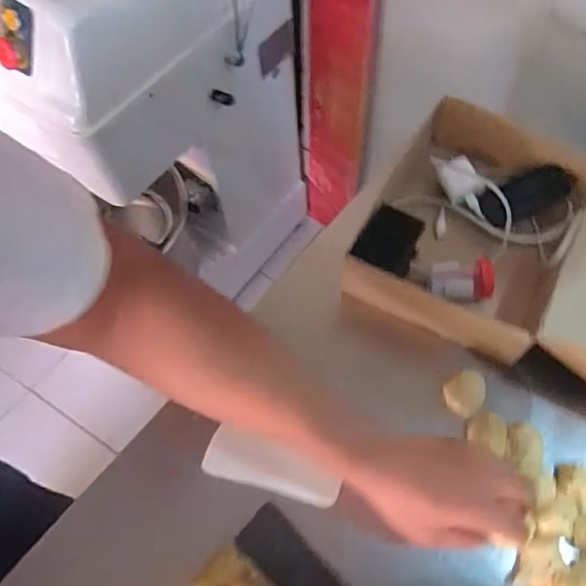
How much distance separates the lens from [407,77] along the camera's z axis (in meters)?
1.461

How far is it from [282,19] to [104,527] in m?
0.913

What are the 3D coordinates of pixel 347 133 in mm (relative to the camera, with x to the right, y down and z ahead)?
(150, -400, 1364)

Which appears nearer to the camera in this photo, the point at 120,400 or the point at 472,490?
the point at 472,490

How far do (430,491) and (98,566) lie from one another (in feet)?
1.063

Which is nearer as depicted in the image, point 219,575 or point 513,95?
point 219,575

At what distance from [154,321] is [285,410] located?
0.395ft

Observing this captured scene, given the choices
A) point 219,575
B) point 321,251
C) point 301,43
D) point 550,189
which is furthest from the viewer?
point 301,43

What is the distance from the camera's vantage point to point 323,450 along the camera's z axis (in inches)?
17.05

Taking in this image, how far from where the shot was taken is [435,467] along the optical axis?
42.3 cm

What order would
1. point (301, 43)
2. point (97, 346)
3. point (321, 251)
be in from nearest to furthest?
point (97, 346)
point (321, 251)
point (301, 43)

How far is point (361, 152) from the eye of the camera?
1.382 metres

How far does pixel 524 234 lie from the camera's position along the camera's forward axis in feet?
1.914

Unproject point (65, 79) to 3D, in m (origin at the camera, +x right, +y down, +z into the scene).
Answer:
(-0.307, -0.297, 0.842)

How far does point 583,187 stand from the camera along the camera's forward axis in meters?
0.604

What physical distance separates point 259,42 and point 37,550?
864 millimetres

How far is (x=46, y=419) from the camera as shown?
142.3 centimetres

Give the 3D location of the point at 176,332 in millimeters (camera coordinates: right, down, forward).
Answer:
(-80, 30, 410)

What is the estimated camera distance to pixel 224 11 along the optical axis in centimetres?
92.5

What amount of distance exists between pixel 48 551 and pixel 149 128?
2.298ft

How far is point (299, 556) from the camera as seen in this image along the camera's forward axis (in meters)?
0.463

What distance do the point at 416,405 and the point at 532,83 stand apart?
1.063 meters

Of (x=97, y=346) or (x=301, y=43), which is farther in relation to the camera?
(x=301, y=43)
